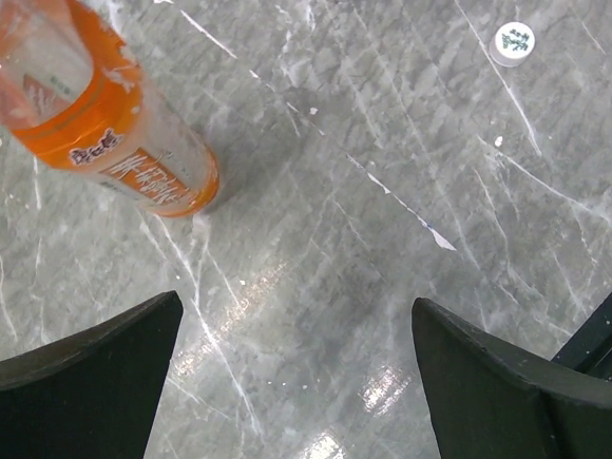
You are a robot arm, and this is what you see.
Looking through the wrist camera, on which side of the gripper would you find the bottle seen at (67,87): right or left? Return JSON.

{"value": "left"}

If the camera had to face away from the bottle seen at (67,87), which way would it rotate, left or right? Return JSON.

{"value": "right"}

